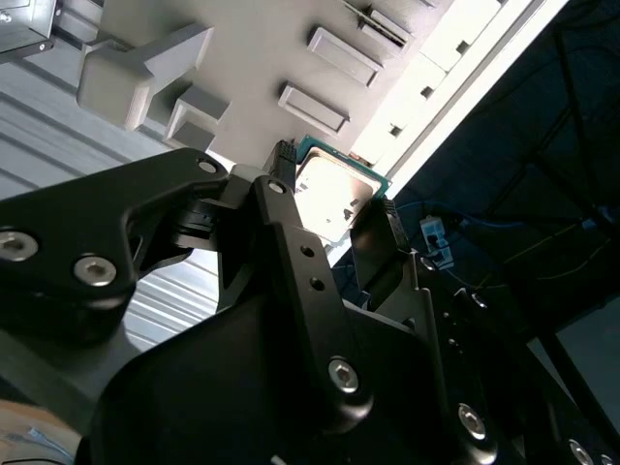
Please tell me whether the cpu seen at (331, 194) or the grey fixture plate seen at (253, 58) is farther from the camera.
the grey fixture plate
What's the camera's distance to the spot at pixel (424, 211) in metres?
1.348 m
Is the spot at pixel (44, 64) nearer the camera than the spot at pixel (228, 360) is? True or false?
false
